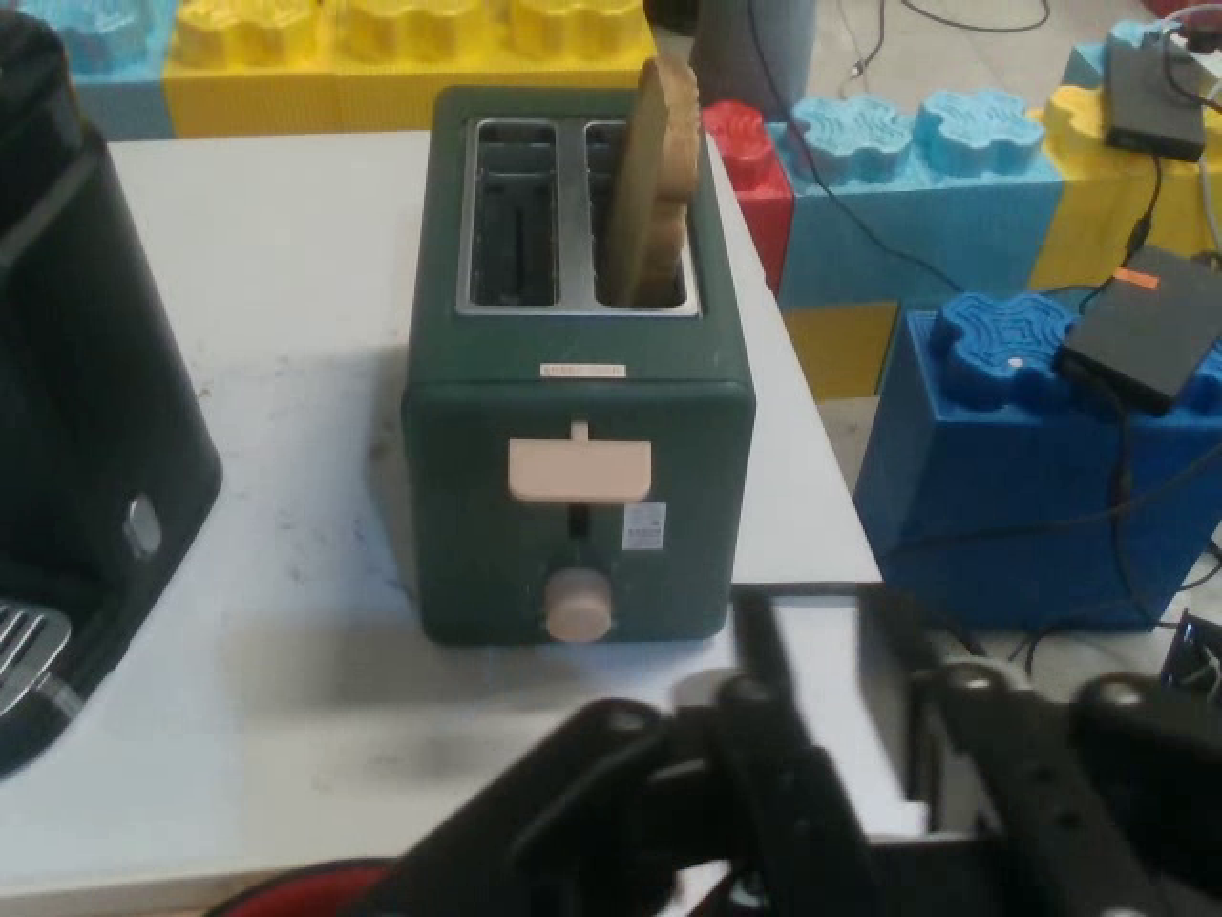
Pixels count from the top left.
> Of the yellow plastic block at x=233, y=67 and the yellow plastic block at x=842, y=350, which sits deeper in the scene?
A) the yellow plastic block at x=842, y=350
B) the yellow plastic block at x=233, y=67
A
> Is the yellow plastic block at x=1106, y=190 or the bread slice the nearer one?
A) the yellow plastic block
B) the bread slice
B
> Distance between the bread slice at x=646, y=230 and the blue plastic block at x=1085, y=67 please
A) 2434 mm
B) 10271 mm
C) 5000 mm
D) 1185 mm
D
